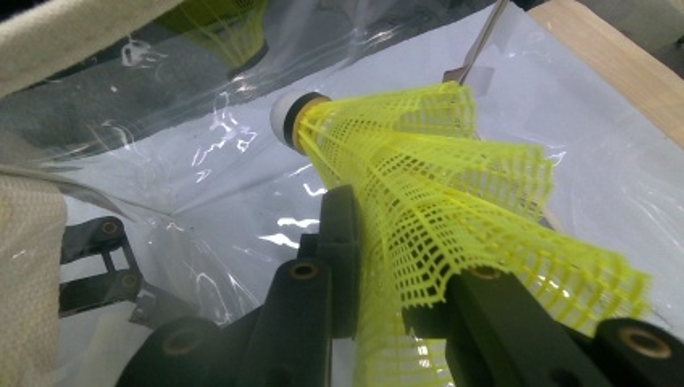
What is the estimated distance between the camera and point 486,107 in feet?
0.98

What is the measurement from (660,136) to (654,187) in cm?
5.4

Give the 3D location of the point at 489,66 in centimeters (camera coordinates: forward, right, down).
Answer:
(32.1, 13.6, -11.6)

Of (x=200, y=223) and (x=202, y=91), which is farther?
(x=202, y=91)

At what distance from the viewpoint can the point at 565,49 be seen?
0.33 m

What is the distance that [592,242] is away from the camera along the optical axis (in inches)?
9.59

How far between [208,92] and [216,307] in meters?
0.19

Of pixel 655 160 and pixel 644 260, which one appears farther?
pixel 655 160

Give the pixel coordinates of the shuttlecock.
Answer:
[436, 170]

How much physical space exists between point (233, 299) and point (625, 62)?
423 millimetres

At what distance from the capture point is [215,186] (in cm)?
26.1

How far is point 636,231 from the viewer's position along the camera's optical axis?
249 millimetres

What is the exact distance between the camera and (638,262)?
9.39 inches

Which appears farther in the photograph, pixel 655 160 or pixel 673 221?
pixel 655 160

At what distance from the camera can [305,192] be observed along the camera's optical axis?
10.22 inches

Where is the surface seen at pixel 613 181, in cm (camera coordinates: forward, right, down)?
(26.7, 20.9, -0.9)

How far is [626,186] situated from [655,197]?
0.02m

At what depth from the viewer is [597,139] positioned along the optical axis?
284 mm
